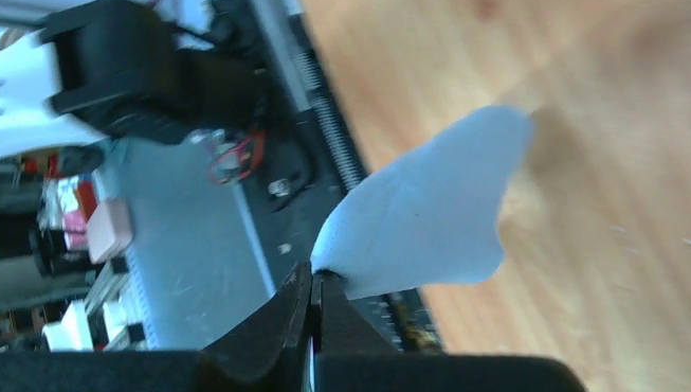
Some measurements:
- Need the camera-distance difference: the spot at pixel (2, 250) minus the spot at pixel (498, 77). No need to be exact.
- 2.82 m.
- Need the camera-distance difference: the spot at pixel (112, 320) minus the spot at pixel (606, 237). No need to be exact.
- 0.60 m.
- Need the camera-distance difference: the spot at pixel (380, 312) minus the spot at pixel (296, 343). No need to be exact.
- 0.23 m.
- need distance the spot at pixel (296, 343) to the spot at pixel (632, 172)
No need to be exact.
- 0.17 m.
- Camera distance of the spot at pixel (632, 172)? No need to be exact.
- 0.19 m.
